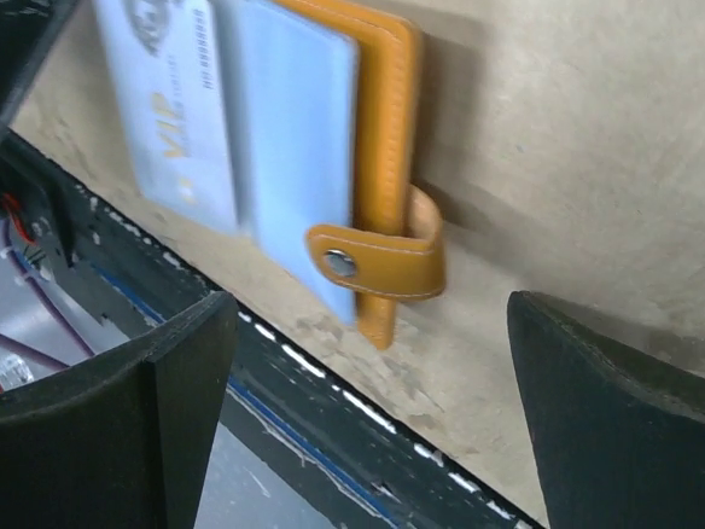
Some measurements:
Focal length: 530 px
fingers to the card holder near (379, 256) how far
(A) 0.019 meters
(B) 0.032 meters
A

